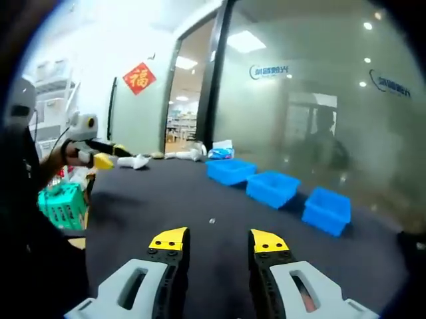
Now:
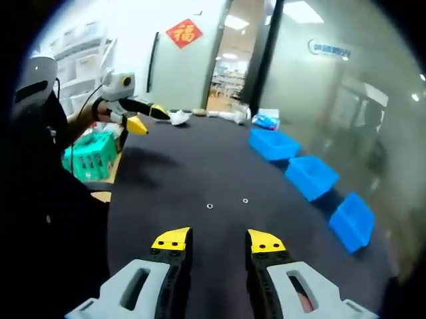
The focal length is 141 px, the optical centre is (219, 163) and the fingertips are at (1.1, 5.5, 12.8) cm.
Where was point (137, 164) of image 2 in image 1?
[106, 206]
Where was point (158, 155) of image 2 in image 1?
[125, 196]
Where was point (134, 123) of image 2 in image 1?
[100, 159]
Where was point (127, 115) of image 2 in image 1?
[93, 152]
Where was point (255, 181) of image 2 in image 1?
[218, 204]
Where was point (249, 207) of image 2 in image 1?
[218, 226]
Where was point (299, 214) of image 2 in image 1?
[269, 221]
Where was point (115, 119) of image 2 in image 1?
[83, 157]
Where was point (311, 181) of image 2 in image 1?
[274, 191]
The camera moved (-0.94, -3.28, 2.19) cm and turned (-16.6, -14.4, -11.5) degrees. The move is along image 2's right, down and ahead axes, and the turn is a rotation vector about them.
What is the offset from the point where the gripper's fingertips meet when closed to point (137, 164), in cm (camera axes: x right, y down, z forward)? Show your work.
Match in image 1: (106, 206)
Lens distortion: too large to triangulate
Depth ≈ 27.4 cm
Right of the camera ≈ -18.2 cm
Down from the camera ≈ 0.1 cm
Offset = (right, down, depth) - fingertips = (-18.2, 0.1, 27.4) - (1.1, 5.5, 12.8) = (-19.3, -5.4, 14.6) cm
Between the fingers? no
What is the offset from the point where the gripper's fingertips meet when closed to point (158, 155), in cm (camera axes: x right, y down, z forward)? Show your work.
Match in image 1: (125, 196)
Lens distortion: too large to triangulate
Depth ≈ 31.8 cm
Right of the camera ≈ -14.7 cm
Down from the camera ≈ -1.9 cm
Offset = (right, down, depth) - fingertips = (-14.7, -1.9, 31.8) - (1.1, 5.5, 12.8) = (-15.8, -7.4, 19.0) cm
Between the fingers? no
